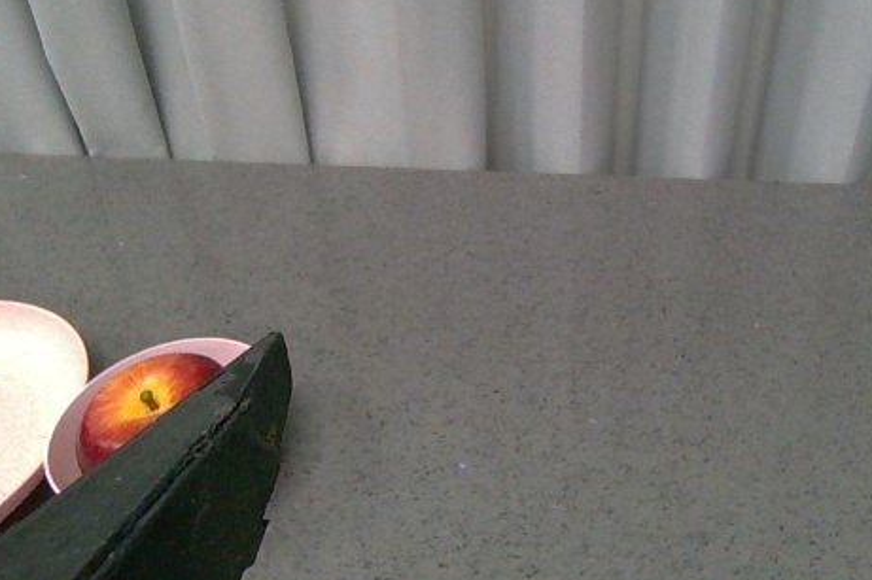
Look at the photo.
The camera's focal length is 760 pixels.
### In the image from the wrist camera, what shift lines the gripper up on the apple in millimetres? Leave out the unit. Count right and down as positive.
-212, +232

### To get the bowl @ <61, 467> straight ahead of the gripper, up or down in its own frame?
down

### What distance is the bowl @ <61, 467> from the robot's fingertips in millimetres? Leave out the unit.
411

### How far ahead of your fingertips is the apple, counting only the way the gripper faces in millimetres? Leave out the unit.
225

